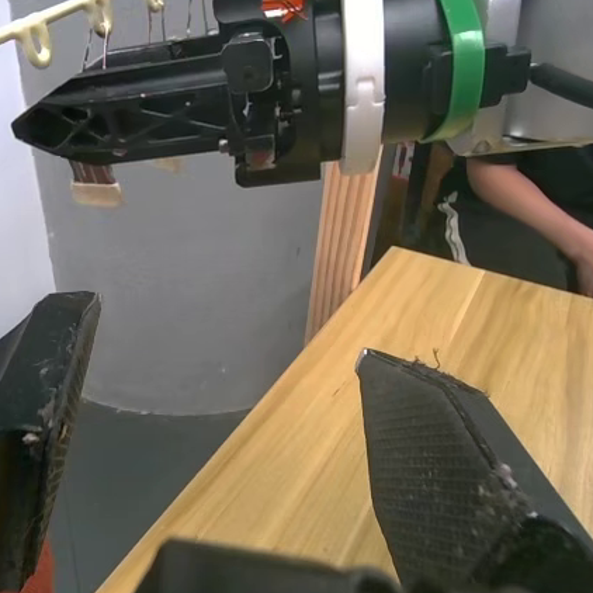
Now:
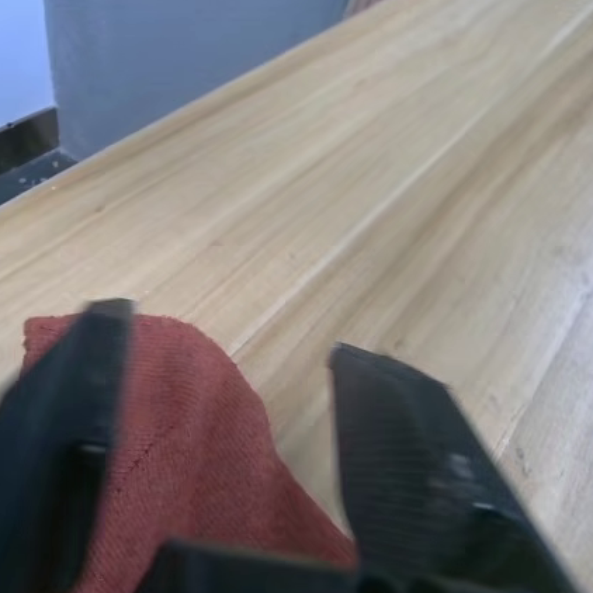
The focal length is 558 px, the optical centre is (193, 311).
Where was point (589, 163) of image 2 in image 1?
[573, 430]
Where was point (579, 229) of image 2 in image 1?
[581, 488]
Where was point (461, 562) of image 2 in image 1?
on the gripper
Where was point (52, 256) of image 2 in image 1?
hidden
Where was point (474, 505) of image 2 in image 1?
on the gripper
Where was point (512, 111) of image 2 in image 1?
[507, 392]
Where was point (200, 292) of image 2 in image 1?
hidden
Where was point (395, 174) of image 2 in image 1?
hidden
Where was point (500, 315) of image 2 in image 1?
hidden
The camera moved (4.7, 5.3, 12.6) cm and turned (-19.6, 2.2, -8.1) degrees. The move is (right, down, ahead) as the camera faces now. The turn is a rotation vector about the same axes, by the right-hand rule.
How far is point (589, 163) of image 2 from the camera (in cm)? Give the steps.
Same point in image 1: (573, 430)
Lens distortion: too large to triangulate
Depth by eye ~ 25.3 cm
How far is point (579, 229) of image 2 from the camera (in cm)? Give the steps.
Same point in image 1: (581, 488)
Lens distortion: too large to triangulate
Depth by eye ~ 22.7 cm
